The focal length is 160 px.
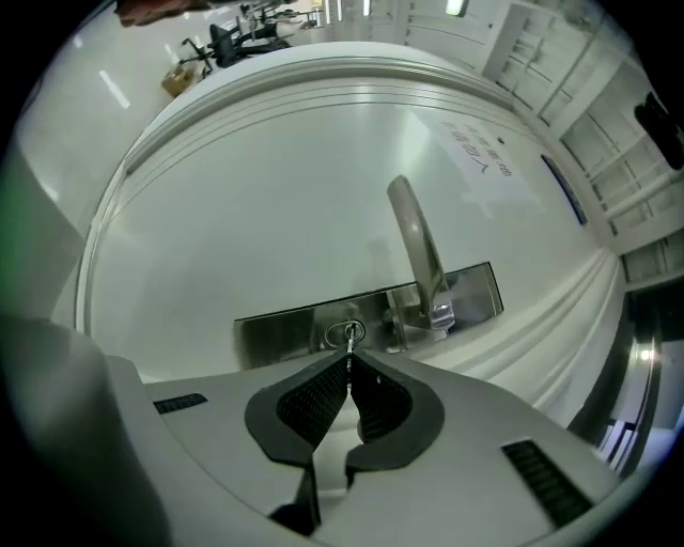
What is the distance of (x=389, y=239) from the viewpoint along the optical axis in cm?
18.9

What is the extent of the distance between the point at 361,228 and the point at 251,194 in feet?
0.56

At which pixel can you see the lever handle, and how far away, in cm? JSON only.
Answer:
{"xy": [417, 249], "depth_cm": 12.4}

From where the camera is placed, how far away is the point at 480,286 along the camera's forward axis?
0.17 metres

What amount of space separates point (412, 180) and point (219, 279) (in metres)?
0.30

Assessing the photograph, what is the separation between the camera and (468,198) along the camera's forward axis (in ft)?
0.68

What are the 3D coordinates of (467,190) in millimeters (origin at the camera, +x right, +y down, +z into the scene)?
(200, -135, 212)

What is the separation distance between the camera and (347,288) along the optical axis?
174 millimetres

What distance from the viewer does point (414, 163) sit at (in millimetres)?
221

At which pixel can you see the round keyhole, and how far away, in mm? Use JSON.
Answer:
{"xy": [350, 331], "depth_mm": 158}

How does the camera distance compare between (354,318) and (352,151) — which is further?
(352,151)

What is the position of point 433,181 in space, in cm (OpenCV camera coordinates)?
(13.6, -14.2, 21.3)

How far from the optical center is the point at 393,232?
7.52 inches

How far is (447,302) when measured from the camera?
10.8 cm

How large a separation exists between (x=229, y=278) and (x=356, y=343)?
0.17 m

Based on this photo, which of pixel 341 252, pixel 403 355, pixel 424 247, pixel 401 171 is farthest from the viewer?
pixel 401 171

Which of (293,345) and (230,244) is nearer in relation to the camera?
(293,345)

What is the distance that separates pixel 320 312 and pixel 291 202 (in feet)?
0.49

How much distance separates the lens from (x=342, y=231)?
19.1 centimetres
